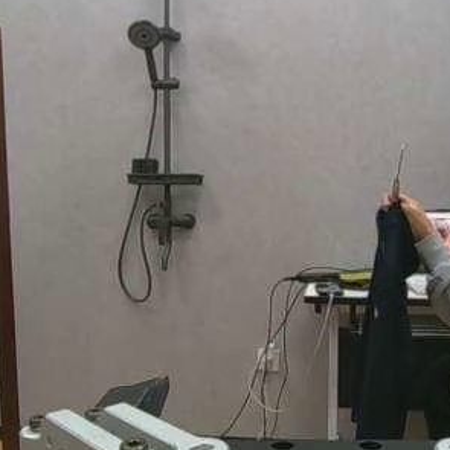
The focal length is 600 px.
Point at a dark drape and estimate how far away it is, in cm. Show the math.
Location: (385, 324)
Opposite edges: (365, 319), (409, 323)
Span in pixels = √((409 - 365)² + (323 - 319)²) = 44 px
True span ≈ 9.6 cm
Depth = focal length × true span / span in pixels = 600 × 9.6 / 44 = 130.9 cm
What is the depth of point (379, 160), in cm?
229.0
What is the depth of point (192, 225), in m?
2.368
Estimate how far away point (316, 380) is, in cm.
237.5
